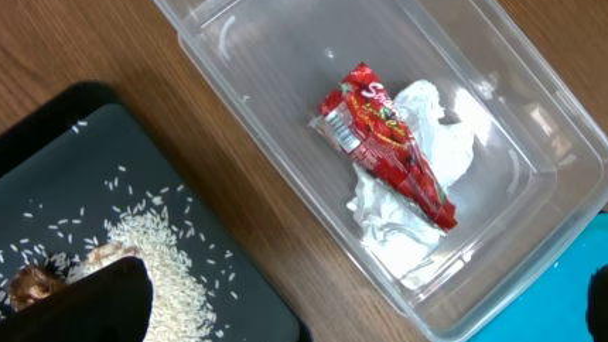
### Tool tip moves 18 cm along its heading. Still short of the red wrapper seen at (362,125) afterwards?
yes

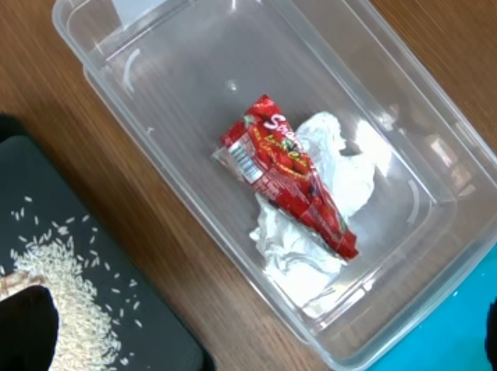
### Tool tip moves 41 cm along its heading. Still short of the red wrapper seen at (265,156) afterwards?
no

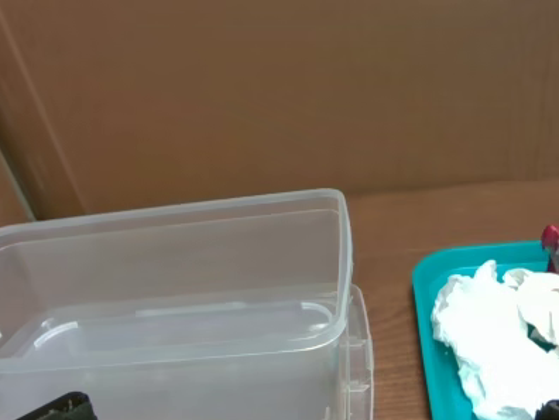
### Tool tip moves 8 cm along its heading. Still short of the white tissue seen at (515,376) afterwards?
yes

